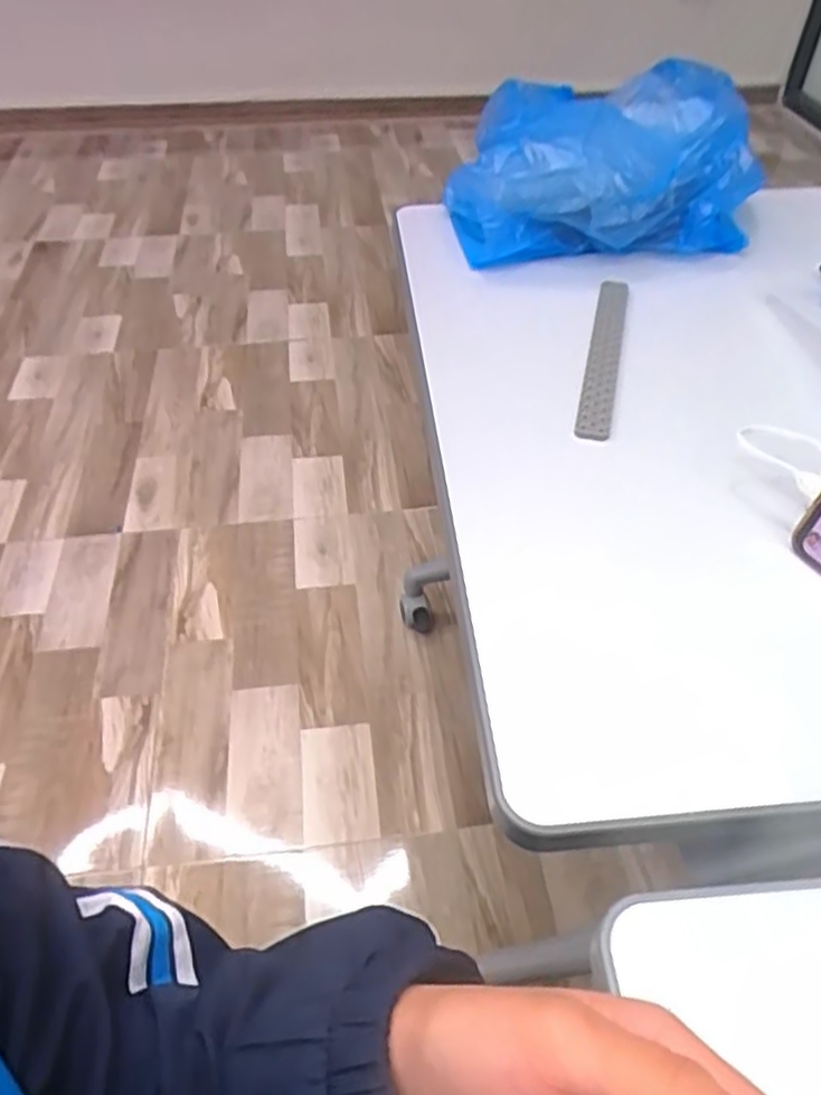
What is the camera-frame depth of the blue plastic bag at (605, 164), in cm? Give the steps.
Opposite edges: (444, 189), (761, 168)
Actual size across the view ≈ 31.6 cm
Apparent size = √((761 − 444)² + (189 − 168)²) = 318 px
Focal length ≈ 750 px
Distance from the camera = focal length × actual size / apparent size = 750 × 31.6 / 318 = 74.5 cm
